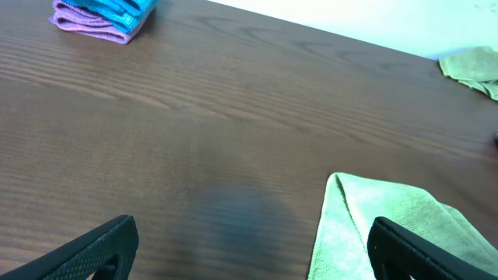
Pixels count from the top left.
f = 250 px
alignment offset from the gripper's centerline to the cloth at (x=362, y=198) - right: 126 mm; down: 113 mm
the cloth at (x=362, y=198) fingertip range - 231 mm
